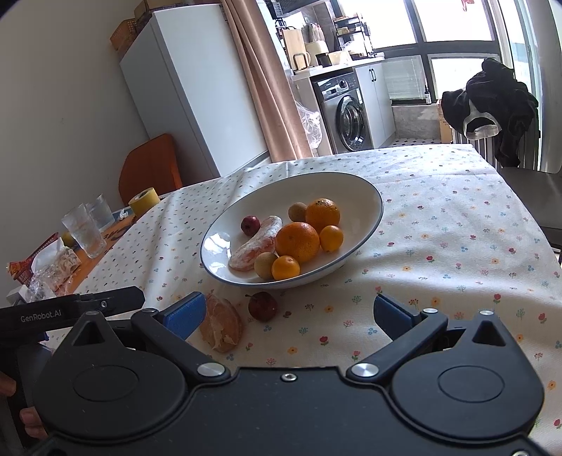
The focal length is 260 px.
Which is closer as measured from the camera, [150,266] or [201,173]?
[150,266]

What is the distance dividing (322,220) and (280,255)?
63mm

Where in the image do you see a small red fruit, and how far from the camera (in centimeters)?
(262, 305), 22.2 centimeters

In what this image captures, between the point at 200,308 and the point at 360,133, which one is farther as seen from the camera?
the point at 360,133

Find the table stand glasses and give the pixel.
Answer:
[83,229]

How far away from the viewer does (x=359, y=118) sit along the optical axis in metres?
1.914

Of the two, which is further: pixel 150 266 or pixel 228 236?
pixel 150 266

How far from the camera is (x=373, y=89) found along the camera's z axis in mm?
2085

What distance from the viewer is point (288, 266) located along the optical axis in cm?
23.4

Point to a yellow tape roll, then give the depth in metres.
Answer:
[144,200], 0.592 metres

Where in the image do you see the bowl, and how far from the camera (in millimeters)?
[368,196], 284 millimeters

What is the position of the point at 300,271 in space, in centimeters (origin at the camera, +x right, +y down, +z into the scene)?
(1.1, 3.8, 25.0)

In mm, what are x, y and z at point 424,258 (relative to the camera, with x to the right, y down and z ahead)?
(128, 26, 225)

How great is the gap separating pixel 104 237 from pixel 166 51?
0.795 m

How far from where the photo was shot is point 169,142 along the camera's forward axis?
1.120m

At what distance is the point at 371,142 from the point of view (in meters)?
2.118

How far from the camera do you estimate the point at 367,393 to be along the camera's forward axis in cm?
4.8

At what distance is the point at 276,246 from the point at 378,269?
10.1cm

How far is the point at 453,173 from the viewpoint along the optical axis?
1.055ft

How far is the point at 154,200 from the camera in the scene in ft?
2.001

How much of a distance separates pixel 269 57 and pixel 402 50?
71.10 inches
